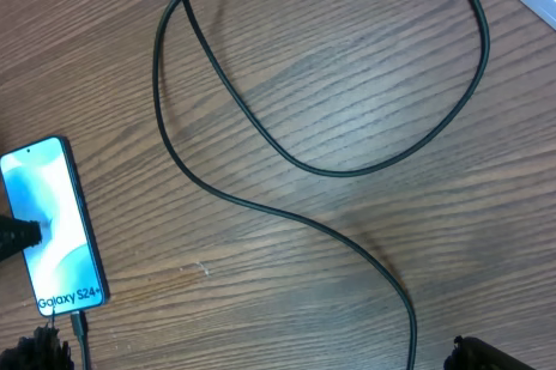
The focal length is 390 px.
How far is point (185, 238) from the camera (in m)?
0.333
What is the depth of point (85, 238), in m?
0.345
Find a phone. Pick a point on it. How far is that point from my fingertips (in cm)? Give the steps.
Where the fingertips would meet: pixel (266, 356), depth: about 9.5 cm
Phone: pixel (37, 167), depth: about 35.1 cm
Forward = object depth - fingertip depth = 35.1 - 9.5 = 25.6 cm
Right of the fingertips: about -20.8 cm
Down from the fingertips: about -7.8 cm
Distance = sqrt(forward^2 + right^2 + down^2) = sqrt(25.6^2 + (-20.8)^2 + (-7.8)^2) = 33.9 cm
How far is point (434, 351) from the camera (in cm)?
29.5
